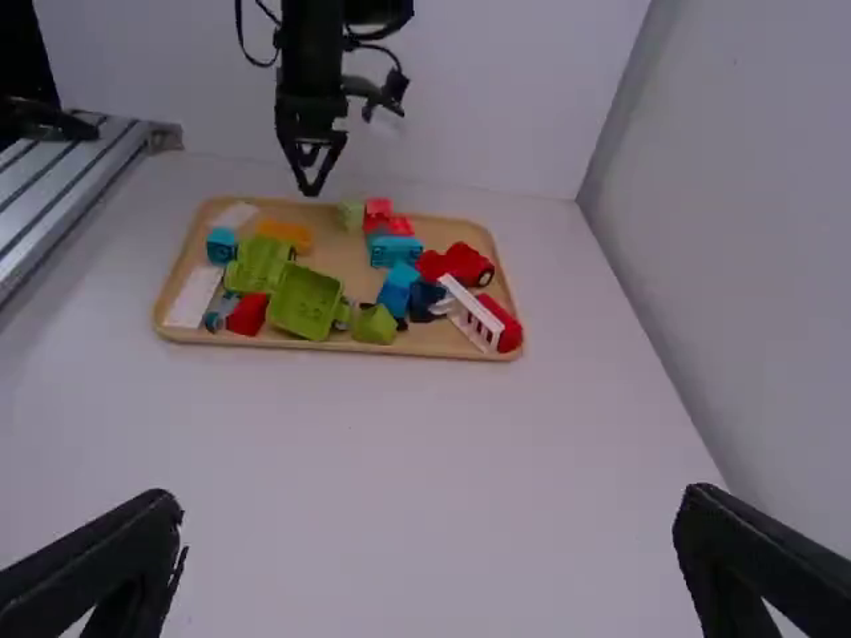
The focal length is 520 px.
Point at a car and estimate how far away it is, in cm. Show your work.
Location: (462, 262)
Endpoints: (418, 258), (494, 267)
Size in the image = sqrt((494 - 418)^2 + (267 - 258)^2) = 77 px
Real size ≈ 9.3 cm
Distance from the camera = focal length * real size / size in the image = 520 * 9.3 / 77 = 62.8 cm
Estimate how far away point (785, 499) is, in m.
0.45
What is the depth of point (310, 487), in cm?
40.8
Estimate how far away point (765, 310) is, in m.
0.49
